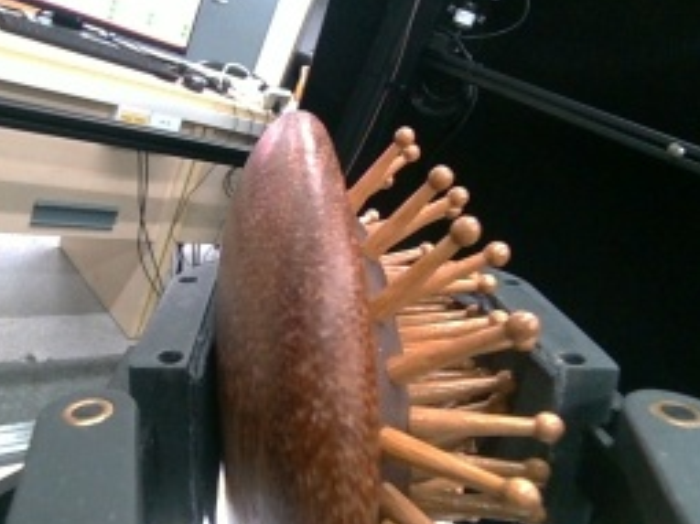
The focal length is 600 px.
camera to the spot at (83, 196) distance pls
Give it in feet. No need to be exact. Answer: 5 feet.
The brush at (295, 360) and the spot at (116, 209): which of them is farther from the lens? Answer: The spot at (116, 209).
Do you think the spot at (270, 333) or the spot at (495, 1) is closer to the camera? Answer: The spot at (270, 333).
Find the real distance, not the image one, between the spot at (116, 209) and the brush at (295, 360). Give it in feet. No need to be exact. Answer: 5 feet.
